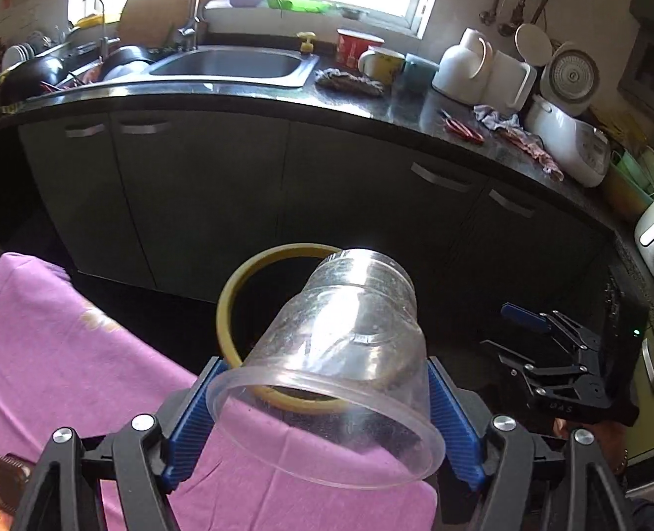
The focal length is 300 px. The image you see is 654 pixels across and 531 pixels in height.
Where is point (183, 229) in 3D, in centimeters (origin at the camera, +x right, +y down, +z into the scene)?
(-38.5, -10.0, 74.9)

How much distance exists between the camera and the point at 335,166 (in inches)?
23.28

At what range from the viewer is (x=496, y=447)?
0.06 metres

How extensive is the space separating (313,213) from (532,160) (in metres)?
0.57

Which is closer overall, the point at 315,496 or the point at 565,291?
the point at 315,496

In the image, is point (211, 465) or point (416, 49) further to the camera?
point (416, 49)

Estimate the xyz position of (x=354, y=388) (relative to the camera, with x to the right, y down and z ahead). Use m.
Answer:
(0.007, 0.029, 0.069)

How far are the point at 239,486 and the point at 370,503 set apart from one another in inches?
4.12

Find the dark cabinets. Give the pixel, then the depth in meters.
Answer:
[336, 198], 0.651 meters

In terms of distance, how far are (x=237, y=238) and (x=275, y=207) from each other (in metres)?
0.15

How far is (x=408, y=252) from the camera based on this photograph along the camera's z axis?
29.27 inches

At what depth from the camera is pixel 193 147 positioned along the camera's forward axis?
572 mm

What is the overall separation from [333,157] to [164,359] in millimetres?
482

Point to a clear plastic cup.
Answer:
(341, 356)

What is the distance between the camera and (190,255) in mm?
821

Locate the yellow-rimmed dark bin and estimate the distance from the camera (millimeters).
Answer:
(232,302), 351 millimeters

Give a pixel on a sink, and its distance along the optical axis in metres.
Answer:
(232, 65), 0.746 metres

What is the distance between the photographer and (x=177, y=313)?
0.95 m

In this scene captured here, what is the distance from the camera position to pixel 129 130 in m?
0.52

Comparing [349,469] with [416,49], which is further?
[416,49]

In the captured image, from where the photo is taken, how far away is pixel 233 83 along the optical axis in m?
0.49
